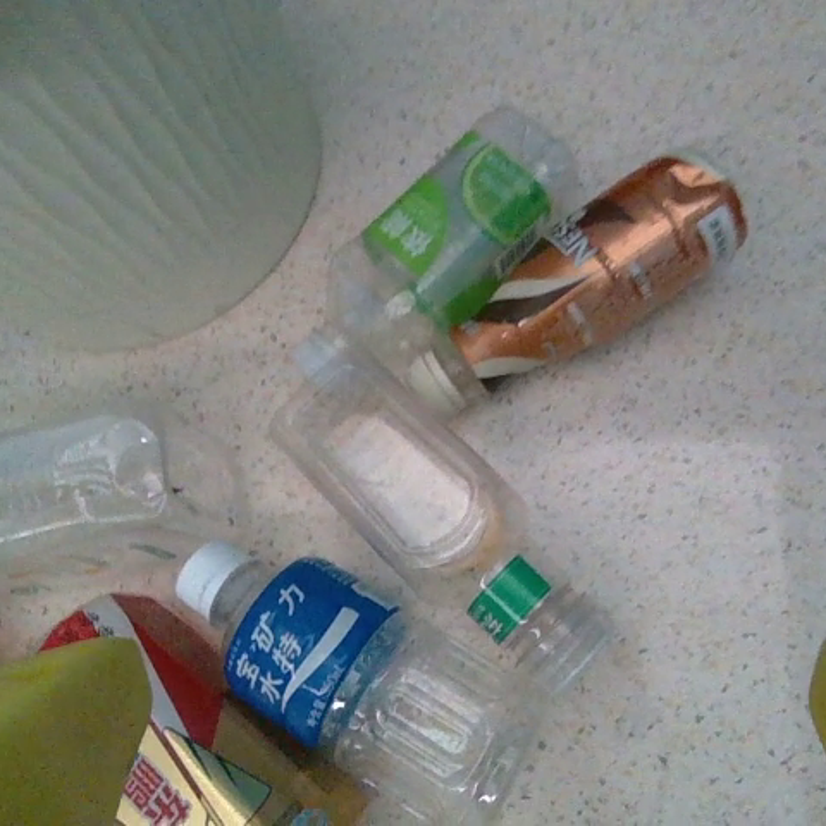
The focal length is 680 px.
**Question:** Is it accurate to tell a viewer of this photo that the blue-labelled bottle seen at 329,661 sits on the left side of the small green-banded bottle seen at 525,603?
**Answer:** yes

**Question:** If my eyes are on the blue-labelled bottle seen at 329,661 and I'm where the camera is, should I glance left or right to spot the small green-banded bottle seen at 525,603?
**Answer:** right

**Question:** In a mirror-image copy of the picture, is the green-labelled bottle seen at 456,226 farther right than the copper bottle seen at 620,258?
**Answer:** yes

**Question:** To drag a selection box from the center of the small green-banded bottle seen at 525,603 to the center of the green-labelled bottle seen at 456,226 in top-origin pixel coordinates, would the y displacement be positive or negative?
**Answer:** negative

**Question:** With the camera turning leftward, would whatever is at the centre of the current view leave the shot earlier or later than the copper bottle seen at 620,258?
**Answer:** later

